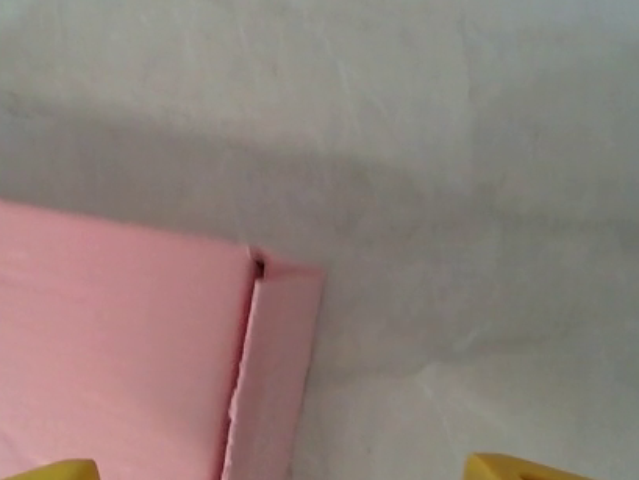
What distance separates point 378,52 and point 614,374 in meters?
0.09

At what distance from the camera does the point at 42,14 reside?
17.8 cm

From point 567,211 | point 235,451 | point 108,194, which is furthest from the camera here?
point 108,194

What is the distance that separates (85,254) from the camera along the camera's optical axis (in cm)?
12.4

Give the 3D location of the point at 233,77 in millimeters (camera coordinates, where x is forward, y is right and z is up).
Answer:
(162, -23, 43)

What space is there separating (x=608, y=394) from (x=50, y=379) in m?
0.12

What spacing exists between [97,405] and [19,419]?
0.02 metres

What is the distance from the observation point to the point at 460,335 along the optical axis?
14.5 centimetres

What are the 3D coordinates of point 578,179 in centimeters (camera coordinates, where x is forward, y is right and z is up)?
(14.0, 5.7, 1.3)

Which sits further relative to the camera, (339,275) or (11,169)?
(11,169)

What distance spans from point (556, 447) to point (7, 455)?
4.79 inches

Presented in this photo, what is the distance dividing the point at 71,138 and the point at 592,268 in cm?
14.1

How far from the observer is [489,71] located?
146 millimetres

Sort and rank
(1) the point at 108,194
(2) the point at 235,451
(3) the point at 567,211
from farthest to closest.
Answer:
(1) the point at 108,194 > (3) the point at 567,211 > (2) the point at 235,451

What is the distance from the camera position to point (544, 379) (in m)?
0.14

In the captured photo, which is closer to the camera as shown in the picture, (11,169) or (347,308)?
(347,308)

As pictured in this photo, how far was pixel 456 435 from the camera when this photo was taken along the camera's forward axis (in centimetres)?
14.4

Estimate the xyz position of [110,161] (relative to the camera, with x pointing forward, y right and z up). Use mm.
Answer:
(170, -59, 22)

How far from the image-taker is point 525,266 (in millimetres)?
142

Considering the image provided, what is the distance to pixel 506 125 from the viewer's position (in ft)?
0.47

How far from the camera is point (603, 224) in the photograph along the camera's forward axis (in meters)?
0.14

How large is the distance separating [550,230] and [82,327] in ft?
0.34

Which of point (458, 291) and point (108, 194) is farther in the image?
point (108, 194)
